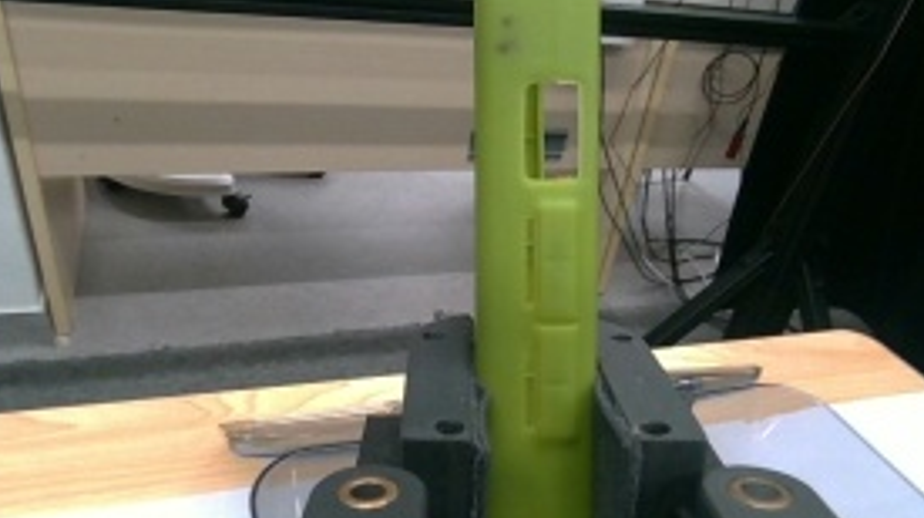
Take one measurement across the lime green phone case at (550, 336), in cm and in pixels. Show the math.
Real span ~ 1.5 cm
Opposite edges: (475, 336), (596, 336)
Span in the image = 596 - 475 = 121 px
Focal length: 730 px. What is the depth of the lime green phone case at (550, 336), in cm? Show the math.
Distance = focal length * real span / span in the image = 730 * 1.5 / 121 = 9.0 cm
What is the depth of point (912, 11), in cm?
113.9
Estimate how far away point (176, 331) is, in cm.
147.2
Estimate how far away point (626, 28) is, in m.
1.042
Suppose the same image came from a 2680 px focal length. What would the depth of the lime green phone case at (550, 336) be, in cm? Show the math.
Distance = focal length * real span / span in the image = 2680 * 1.5 / 121 = 33.2 cm
